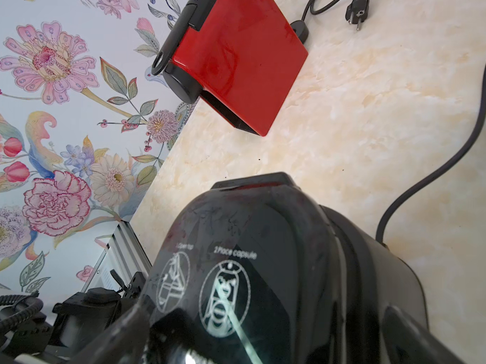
* **the red coffee machine near (232, 55) approach depth from the jaw tips:** 0.36 meters
* **side offset from the fingertips to the red coffee machine near (232, 55):** 0.06 meters to the left
* **Wrist-cam up/down from the gripper's centerline toward the red coffee machine near (232, 55):** up
